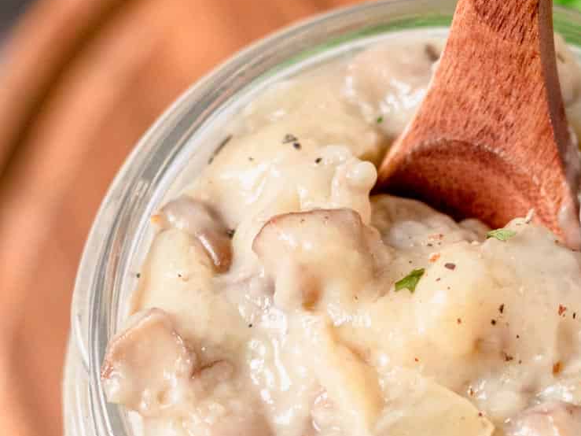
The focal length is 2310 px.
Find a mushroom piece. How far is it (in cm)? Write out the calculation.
Location: (314, 256)
Endpoints: (259, 258), (371, 251)
Size in pixels = √((371 − 259)² + (258 − 251)²) = 112 px
Real size ≈ 1.2 cm
Depth = focal length × real size / size in pixels = 2310 × 1.2 / 112 = 24.8 cm
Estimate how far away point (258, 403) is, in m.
0.237
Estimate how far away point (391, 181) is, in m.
0.255
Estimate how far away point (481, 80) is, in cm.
24.7
